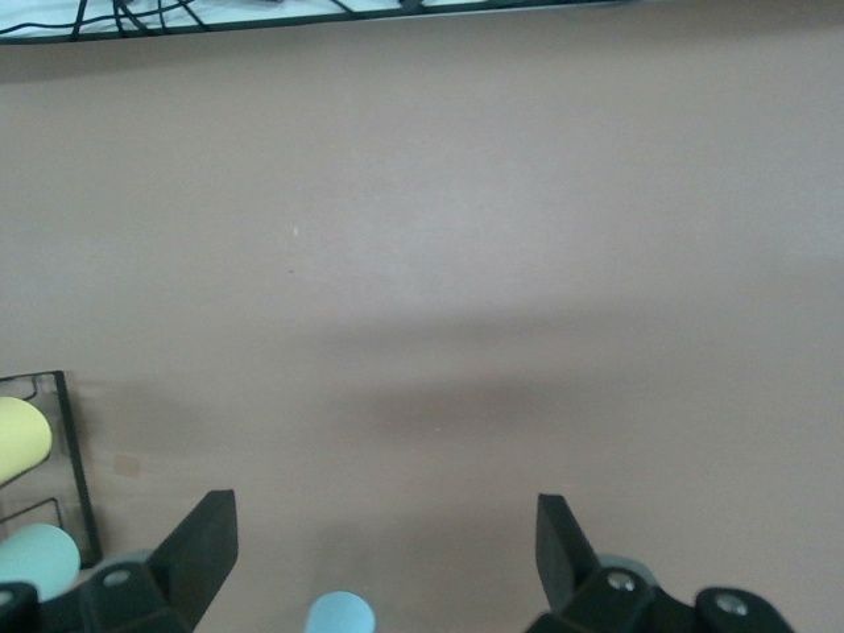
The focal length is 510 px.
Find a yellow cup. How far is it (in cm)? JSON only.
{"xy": [24, 427], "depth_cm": 47.9}
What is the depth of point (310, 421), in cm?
56.1
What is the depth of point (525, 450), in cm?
55.7
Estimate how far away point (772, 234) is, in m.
0.528
